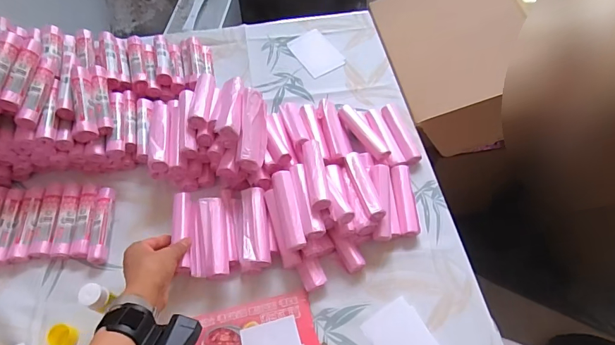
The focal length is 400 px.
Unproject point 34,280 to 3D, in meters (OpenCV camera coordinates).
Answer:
(-0.402, 0.160, 0.591)

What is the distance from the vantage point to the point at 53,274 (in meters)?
0.600

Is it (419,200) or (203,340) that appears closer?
(203,340)

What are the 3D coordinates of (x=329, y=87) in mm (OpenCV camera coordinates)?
(45, -171, 805)

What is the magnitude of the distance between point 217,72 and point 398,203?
0.460 m

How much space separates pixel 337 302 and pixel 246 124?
301 millimetres

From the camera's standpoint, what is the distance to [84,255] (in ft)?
1.971

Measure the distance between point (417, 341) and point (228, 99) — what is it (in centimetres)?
45.8

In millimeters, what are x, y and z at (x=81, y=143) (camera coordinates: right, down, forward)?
(-360, -47, 638)

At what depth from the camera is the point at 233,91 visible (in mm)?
647

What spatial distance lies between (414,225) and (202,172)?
0.355 meters

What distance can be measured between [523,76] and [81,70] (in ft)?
2.364

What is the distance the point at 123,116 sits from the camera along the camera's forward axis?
2.251 ft

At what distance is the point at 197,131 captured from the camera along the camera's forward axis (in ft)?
2.115

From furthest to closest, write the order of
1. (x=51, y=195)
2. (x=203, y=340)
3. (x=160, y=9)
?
(x=160, y=9)
(x=51, y=195)
(x=203, y=340)

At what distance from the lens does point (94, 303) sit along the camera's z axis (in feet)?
1.609

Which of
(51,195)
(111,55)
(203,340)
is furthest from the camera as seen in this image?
(111,55)

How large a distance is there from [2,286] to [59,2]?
926 millimetres

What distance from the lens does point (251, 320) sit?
1.888 feet

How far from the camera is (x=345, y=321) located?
0.581 meters

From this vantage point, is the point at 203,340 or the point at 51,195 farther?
the point at 51,195

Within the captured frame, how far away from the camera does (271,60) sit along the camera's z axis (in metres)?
0.843

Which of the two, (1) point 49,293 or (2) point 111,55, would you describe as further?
(2) point 111,55
